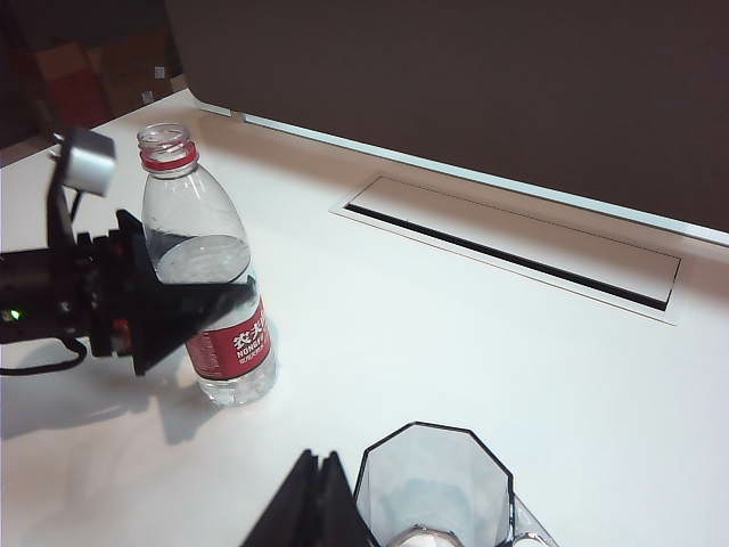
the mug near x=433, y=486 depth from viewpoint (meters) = 0.32
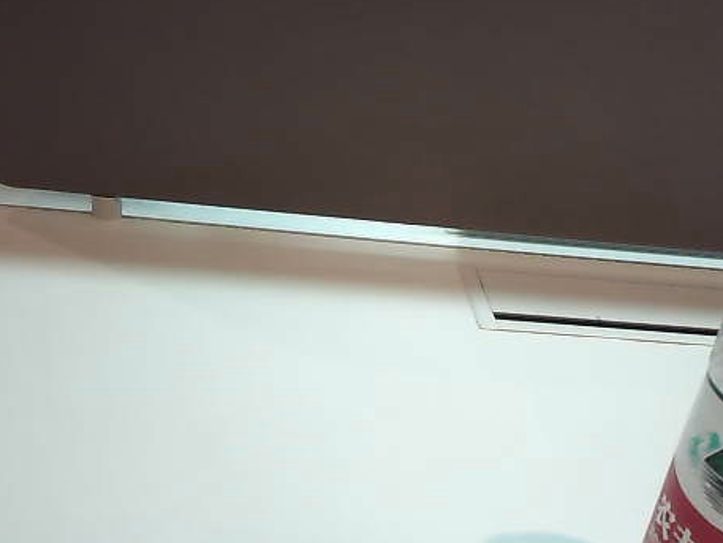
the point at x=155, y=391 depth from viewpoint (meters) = 0.42
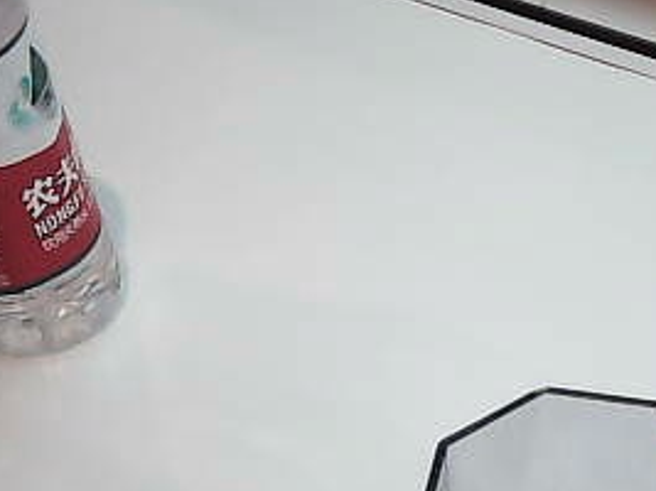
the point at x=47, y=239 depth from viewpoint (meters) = 0.42
